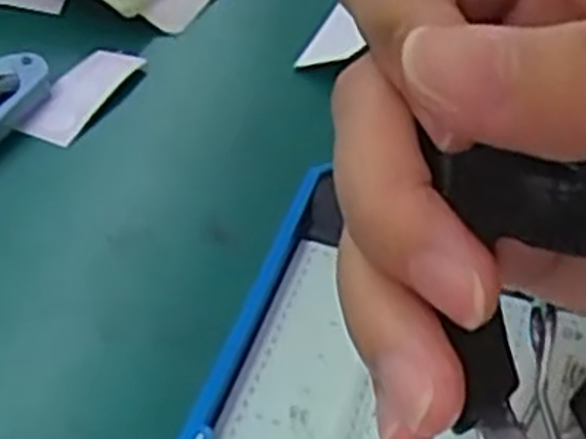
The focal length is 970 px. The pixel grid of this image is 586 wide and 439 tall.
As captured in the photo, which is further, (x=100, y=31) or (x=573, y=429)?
(x=100, y=31)

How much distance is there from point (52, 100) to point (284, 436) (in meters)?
0.134

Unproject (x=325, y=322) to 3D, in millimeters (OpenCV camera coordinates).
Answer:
(7, 24, 225)

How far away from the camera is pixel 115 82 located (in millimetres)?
290

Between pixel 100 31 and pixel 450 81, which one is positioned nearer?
pixel 450 81

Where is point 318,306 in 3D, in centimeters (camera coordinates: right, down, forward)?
(0.6, 2.0, 22.9)

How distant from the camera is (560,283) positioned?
0.527 feet

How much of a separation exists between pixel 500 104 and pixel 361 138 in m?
0.027

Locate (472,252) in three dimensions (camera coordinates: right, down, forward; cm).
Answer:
(2.6, 0.5, 14.2)

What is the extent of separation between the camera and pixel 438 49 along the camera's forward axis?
0.138 m

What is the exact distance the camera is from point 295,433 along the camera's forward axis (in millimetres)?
202

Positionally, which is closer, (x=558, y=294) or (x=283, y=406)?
(x=558, y=294)

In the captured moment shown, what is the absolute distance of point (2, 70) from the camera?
11.08 inches

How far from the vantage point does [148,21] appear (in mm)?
317

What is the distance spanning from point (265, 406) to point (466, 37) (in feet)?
0.322

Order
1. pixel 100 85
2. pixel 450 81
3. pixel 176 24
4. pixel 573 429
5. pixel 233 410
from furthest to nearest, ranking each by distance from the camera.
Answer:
pixel 176 24 > pixel 100 85 > pixel 233 410 > pixel 573 429 > pixel 450 81

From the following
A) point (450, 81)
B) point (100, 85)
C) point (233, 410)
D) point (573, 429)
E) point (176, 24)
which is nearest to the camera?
point (450, 81)

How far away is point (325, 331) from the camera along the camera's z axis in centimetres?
22.4

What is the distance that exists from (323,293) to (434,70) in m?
0.104

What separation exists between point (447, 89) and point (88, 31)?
211 millimetres

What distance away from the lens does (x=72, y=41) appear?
0.324 m

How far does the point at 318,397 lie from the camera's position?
0.687 ft
